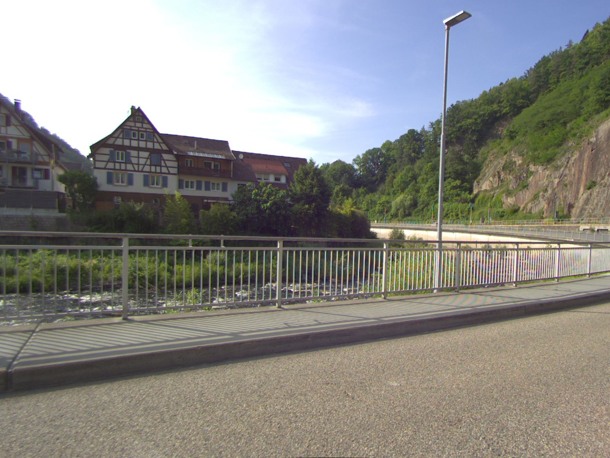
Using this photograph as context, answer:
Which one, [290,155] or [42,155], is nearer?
[42,155]

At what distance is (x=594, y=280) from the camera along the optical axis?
36.2 feet

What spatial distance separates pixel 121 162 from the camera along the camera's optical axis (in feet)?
151

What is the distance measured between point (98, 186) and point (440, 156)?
45.3 meters

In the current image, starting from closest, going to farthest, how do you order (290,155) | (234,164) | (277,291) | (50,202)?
(277,291), (50,202), (234,164), (290,155)

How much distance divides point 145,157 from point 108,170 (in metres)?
4.23

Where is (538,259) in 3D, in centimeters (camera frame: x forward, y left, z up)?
(1083, -703, -88)

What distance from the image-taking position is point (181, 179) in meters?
49.5

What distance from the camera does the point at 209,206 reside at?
4291 cm

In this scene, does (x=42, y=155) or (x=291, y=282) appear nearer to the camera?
(x=291, y=282)

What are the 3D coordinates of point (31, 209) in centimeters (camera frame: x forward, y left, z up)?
(3992, 2743, 190)

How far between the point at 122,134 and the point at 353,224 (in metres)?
34.2

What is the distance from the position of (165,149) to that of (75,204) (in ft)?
38.2

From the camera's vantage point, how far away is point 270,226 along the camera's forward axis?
50432 millimetres

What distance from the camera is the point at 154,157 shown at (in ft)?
156

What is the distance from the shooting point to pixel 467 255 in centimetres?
902

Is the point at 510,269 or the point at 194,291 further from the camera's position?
the point at 510,269

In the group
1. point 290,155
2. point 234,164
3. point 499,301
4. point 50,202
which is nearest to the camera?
point 499,301

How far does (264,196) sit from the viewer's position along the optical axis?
4615cm

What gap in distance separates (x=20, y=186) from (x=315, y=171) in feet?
106

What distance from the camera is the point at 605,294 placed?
9828 mm

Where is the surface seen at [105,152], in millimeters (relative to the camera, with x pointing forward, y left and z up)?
(45337, 22981, 8474)

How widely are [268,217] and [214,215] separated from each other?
6.95 m
